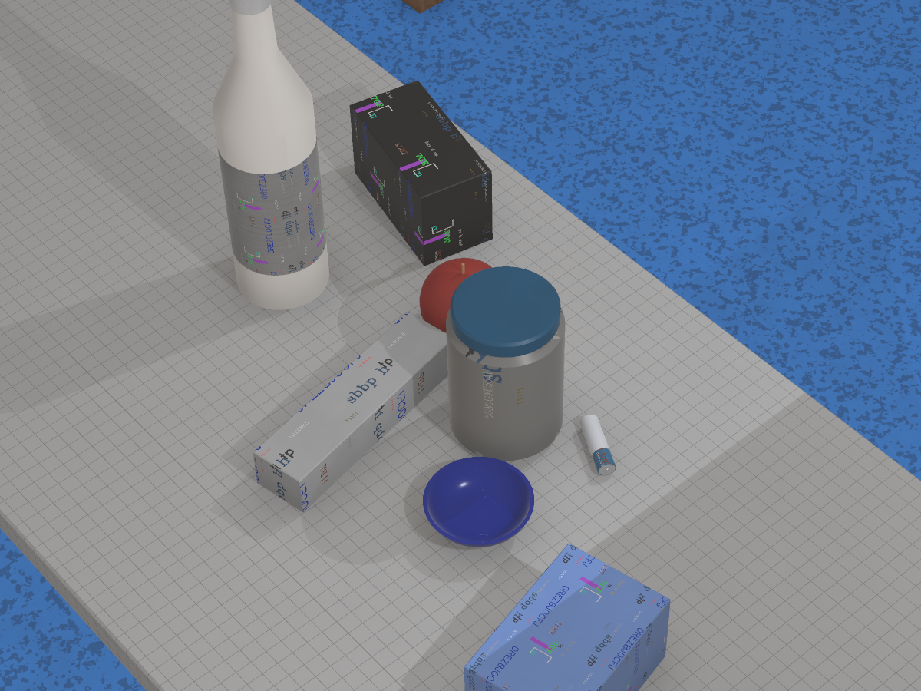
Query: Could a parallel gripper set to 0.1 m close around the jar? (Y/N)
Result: Y.
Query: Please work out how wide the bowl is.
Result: ~0.08 m.
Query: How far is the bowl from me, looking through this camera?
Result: ~1.56 m.
